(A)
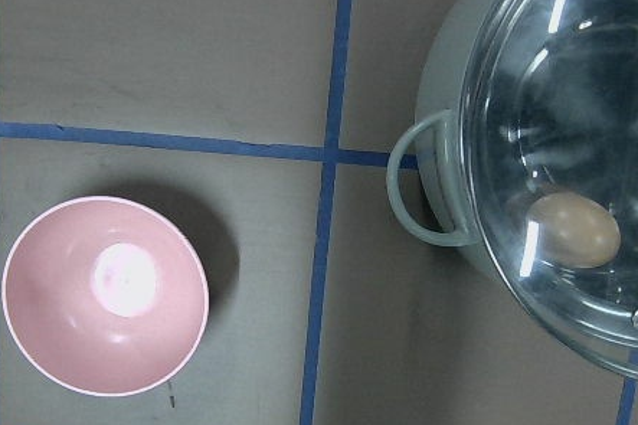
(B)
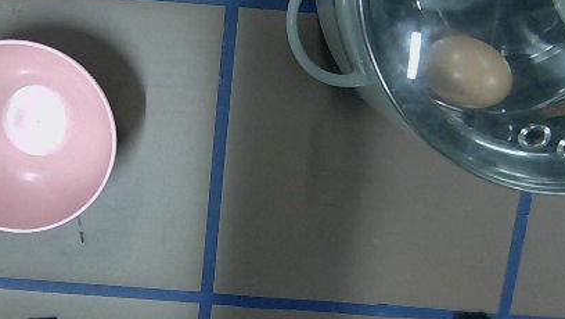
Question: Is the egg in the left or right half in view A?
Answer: right

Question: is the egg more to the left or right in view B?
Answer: right

